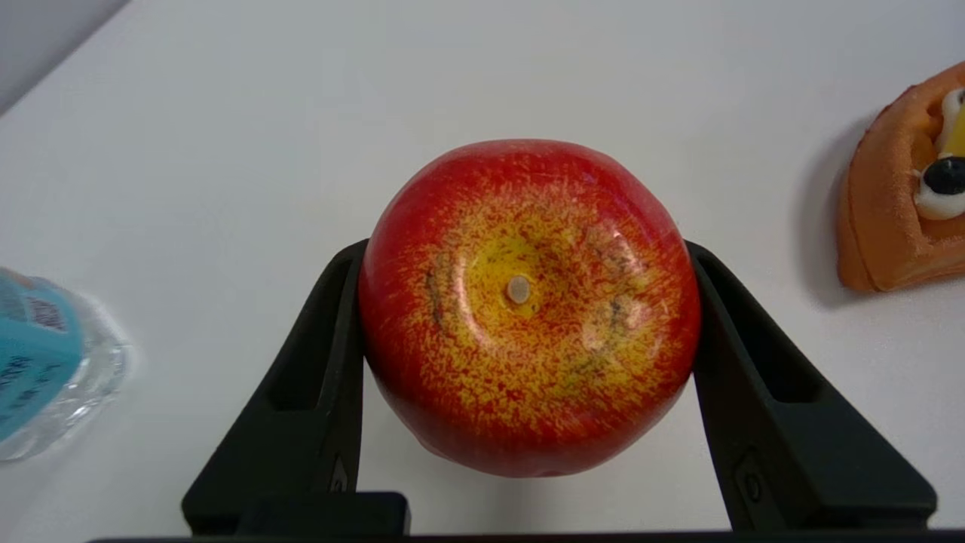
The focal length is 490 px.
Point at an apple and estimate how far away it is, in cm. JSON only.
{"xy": [531, 302], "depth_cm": 8.6}
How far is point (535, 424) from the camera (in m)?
0.08
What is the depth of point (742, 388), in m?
0.08
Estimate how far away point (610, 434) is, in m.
0.08
